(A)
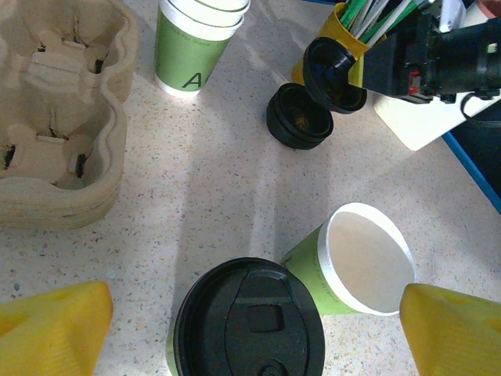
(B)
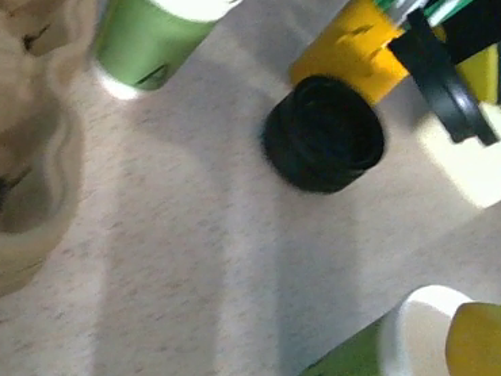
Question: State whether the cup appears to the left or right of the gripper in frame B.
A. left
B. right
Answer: B.

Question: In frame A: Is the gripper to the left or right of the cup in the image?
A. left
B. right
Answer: A.

